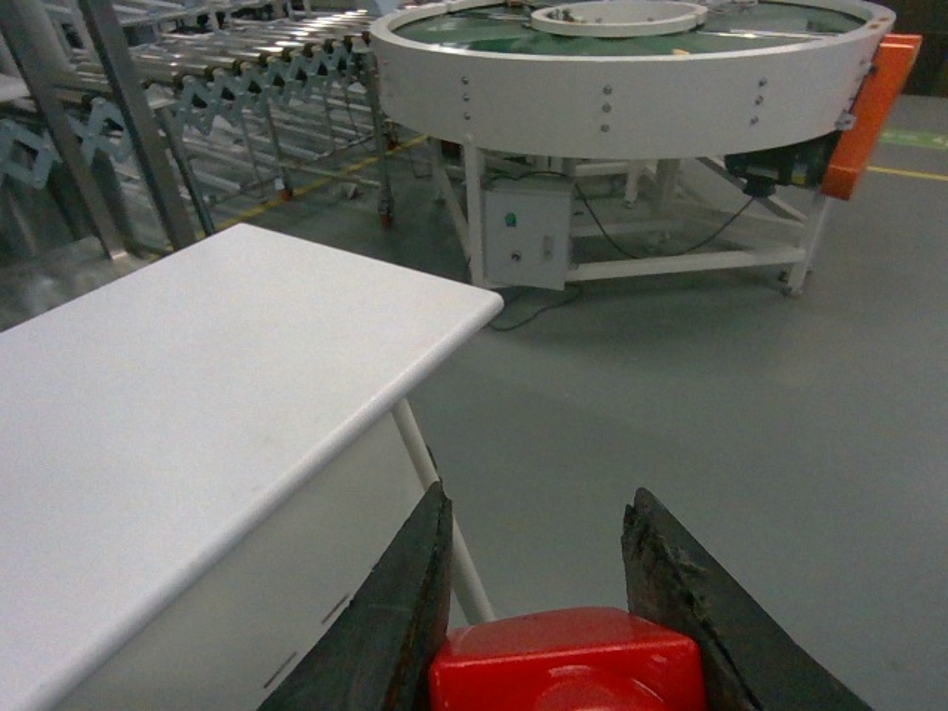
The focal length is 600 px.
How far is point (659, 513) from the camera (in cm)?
8.8
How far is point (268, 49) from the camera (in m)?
2.091
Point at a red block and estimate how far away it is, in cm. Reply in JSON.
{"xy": [584, 658], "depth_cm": 6.9}
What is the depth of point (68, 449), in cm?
54.1
